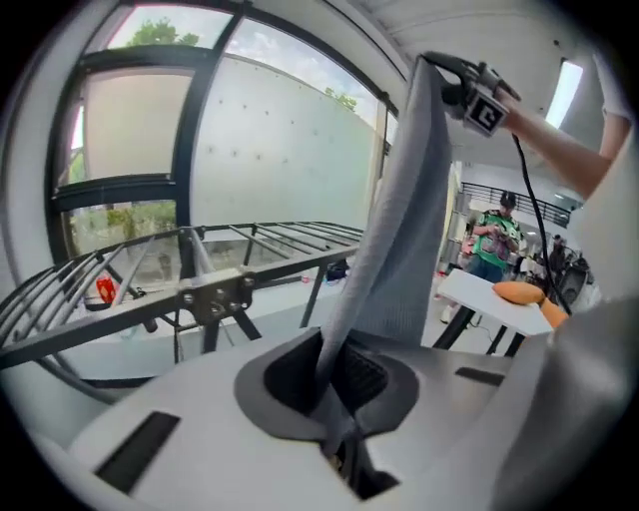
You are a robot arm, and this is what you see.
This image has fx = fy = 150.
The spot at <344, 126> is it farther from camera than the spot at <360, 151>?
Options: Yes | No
No
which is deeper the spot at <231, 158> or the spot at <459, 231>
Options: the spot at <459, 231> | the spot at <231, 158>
the spot at <459, 231>
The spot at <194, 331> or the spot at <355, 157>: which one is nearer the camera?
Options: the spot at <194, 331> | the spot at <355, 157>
the spot at <194, 331>
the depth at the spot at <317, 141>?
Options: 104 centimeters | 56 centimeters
104 centimeters
